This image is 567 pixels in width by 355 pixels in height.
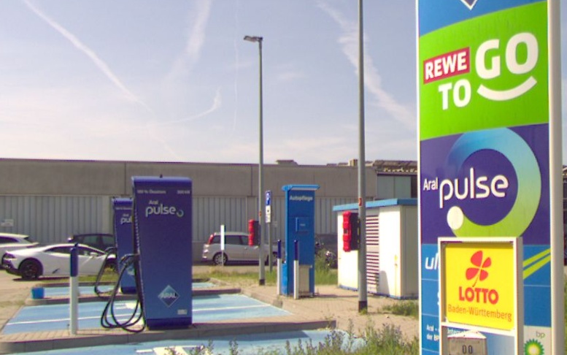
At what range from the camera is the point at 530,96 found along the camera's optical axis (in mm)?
5339

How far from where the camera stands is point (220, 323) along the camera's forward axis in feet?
36.5

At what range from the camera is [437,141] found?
606 cm

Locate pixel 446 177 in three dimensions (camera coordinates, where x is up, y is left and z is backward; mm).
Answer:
(1, -1363, -5943)

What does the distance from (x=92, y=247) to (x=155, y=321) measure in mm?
15275

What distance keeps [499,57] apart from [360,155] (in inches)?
250

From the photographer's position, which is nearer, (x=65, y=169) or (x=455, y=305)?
(x=455, y=305)

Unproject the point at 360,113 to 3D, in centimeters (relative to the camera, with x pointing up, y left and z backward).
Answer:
(101, -130, -1197)

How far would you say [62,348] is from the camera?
9990 millimetres

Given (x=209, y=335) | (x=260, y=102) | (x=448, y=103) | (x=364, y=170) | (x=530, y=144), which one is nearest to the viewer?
(x=530, y=144)

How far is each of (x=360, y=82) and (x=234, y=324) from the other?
4.29 metres

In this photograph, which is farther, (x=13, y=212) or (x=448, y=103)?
(x=13, y=212)

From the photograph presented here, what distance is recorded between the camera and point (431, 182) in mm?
6103

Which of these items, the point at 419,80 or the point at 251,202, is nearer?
the point at 419,80

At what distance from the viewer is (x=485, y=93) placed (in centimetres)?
565

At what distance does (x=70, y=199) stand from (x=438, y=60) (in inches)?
1180

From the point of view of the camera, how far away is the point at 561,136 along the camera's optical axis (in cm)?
522

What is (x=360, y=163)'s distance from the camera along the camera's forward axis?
11.9 metres

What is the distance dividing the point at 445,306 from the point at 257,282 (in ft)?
49.8

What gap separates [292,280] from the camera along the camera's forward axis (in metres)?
15.0

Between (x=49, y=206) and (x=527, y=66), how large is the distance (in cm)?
3094

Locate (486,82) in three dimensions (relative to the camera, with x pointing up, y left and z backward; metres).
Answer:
(0.71, -1.59, -5.63)

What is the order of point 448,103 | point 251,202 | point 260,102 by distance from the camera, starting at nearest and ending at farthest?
1. point 448,103
2. point 260,102
3. point 251,202
